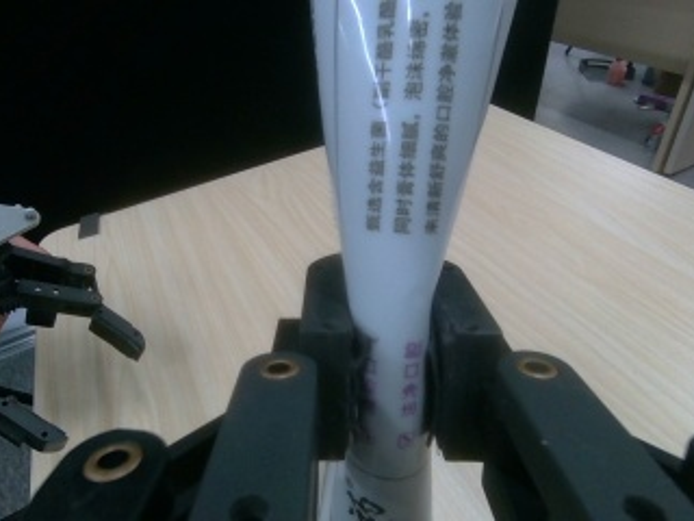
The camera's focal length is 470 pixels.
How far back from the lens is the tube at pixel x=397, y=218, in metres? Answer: The depth is 0.070m.
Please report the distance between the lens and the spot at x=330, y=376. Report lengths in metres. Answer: It's about 0.076m away.
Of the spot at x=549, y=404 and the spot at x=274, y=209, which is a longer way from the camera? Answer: Probably the spot at x=274, y=209.
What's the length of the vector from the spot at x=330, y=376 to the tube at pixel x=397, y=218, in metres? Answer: Around 0.027m, point to point.
